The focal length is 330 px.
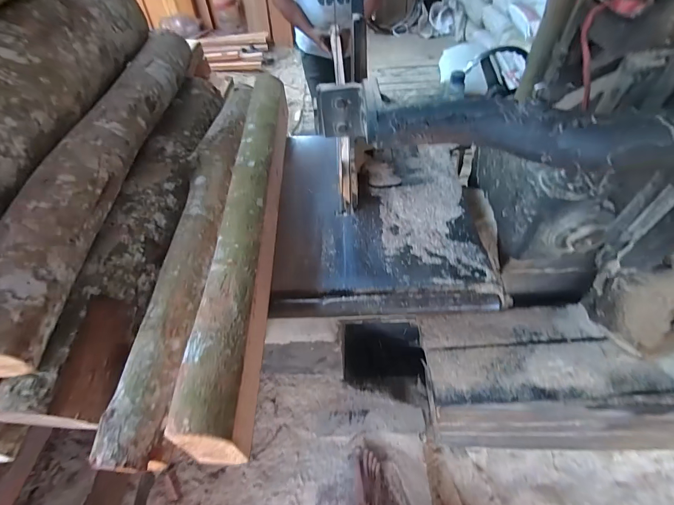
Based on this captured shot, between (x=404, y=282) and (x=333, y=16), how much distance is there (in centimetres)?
138.8

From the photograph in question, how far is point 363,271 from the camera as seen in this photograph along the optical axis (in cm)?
81.9

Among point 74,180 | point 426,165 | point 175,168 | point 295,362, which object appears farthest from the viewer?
point 295,362

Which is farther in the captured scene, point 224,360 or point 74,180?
point 74,180

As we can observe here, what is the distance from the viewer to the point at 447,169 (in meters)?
1.01

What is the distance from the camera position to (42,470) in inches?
36.84

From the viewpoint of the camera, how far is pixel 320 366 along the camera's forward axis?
1.31m

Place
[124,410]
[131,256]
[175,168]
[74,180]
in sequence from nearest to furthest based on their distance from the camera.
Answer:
[124,410] < [74,180] < [131,256] < [175,168]

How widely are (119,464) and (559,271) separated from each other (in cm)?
107.9

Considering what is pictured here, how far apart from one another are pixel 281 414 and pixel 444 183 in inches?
42.59

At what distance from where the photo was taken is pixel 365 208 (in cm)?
95.4

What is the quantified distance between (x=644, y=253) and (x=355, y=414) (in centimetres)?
110.2

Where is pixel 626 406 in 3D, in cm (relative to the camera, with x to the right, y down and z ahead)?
(71.3, 38.0, 81.1)

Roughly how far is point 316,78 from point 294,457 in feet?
5.83

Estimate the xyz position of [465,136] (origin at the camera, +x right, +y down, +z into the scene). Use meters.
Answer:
(0.197, -0.178, 0.501)

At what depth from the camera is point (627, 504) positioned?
1.23 metres

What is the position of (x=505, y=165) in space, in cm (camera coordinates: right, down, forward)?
(45.9, -23.8, 89.5)

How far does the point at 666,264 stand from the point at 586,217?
188 millimetres

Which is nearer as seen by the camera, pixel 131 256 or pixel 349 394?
pixel 131 256

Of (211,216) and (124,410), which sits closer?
(124,410)

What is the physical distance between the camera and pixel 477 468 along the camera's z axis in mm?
1284

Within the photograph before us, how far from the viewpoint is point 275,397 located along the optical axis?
1357mm

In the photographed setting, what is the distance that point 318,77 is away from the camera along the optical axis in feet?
5.68
